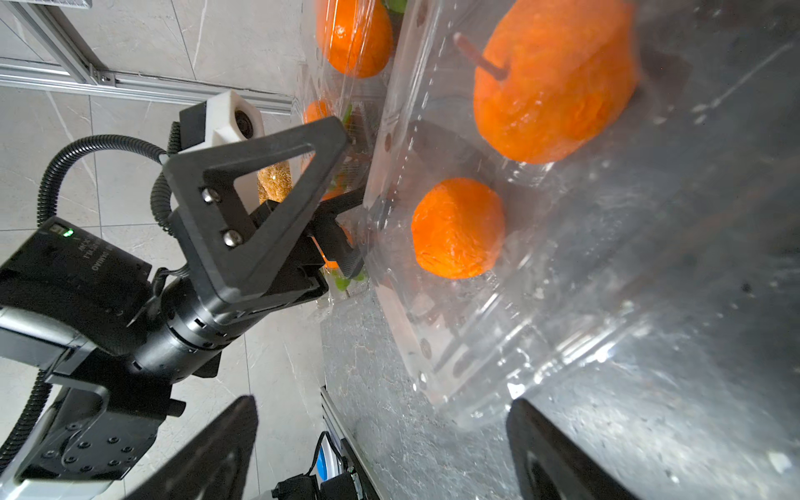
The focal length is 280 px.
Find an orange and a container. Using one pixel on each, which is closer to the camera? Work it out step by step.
Orange: at (459, 221), depth ≈ 14.8 cm
Container: at (651, 226), depth ≈ 10.7 cm
Depths: 10.7 < 14.8
Answer: container
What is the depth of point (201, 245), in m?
0.11
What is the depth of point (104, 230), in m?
0.60
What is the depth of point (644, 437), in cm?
11.5
